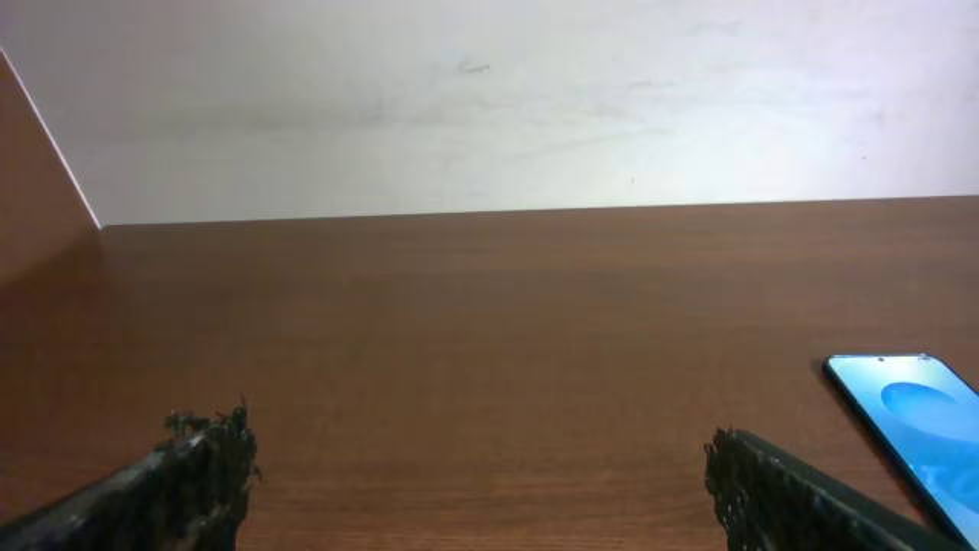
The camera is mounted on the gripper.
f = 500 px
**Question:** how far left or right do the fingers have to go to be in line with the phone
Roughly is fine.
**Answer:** right: 270 mm

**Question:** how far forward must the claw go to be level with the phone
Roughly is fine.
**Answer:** 178 mm

